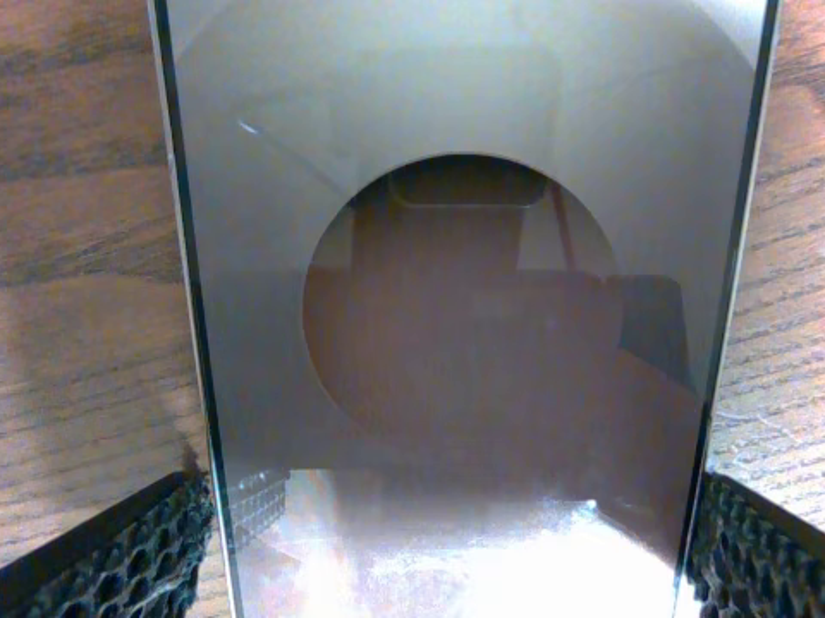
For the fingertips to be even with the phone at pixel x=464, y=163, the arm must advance one centimetre.
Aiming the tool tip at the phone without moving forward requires zero centimetres to the right and six centimetres up.
